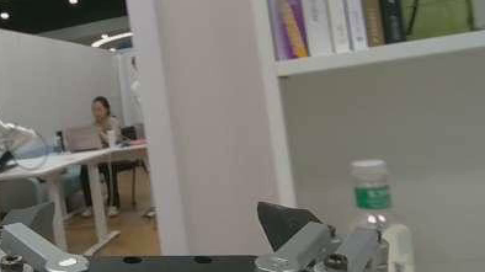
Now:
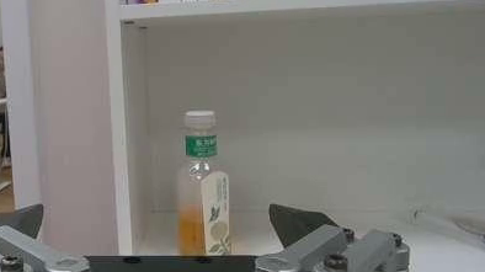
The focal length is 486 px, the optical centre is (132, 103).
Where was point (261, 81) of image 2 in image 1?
[416, 121]
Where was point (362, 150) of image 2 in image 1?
out of view
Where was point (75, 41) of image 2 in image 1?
[212, 96]
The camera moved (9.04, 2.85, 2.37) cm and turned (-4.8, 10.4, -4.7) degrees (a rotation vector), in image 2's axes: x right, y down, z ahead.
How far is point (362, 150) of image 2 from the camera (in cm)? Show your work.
Match in image 1: out of view, so can't triangulate
Depth ~ 81.3 cm
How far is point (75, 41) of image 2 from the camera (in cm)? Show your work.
Match in image 1: (212, 96)
Lens distortion: small
Corrected for the turn = (212, 96) rotated by (4.8, -10.4, 4.7) degrees = (125, 58)
Parallax in x = 125 - 75 = 50 px
Pixels from centre = 125 - 132 = -7 px
Depth = (focal length * move right - pixels from centre * move ahead) / parallax = (486 * 9.04 - (-7) * 2.37) / 50 = (4393.44 - (-16.59)) / 50 = 4410.03 / 50 = 88.2 cm
